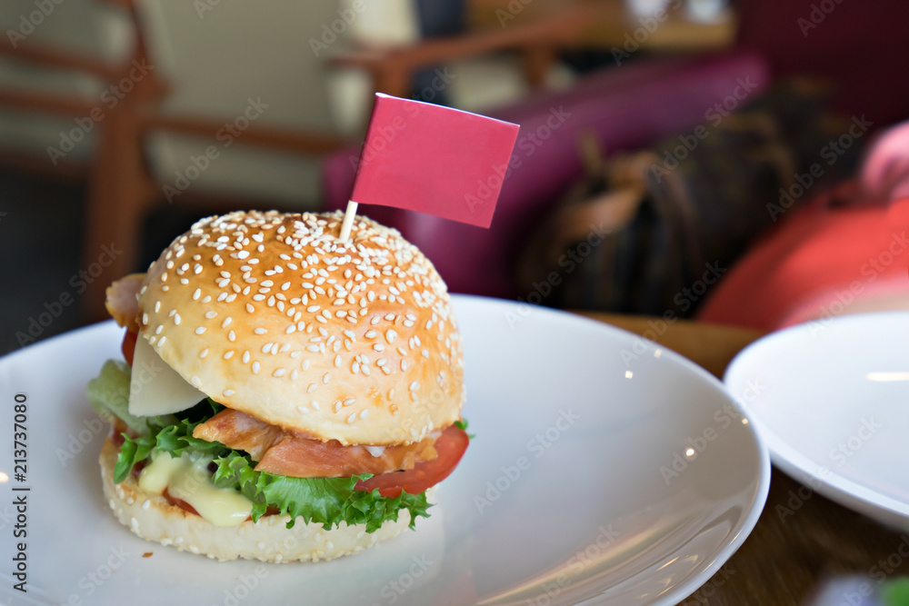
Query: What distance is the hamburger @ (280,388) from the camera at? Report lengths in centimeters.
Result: From the lens, the hamburger @ (280,388) is about 32.0cm away.
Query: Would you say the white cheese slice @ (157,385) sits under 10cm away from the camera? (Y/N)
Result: N.
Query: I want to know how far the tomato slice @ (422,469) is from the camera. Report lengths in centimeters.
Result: The depth of the tomato slice @ (422,469) is 35.3cm.
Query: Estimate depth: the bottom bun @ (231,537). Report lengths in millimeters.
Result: The range from the camera to the bottom bun @ (231,537) is 329mm.
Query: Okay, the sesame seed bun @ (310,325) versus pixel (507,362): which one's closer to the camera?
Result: Of the sesame seed bun @ (310,325) and pixel (507,362), nearest the camera position is the sesame seed bun @ (310,325).
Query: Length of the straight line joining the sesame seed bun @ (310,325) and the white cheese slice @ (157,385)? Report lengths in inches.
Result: Going straight from the sesame seed bun @ (310,325) to the white cheese slice @ (157,385) covers 2.0in.
